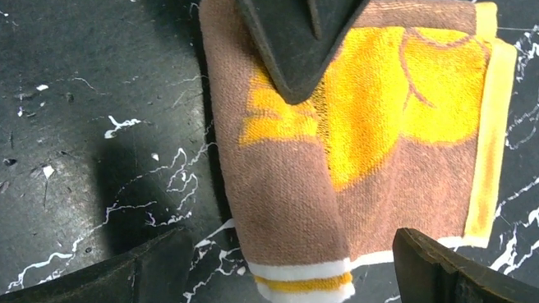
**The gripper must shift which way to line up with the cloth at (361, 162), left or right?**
From what I can see, right.

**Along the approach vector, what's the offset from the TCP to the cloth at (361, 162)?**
Roughly 49 mm ahead of the tips.

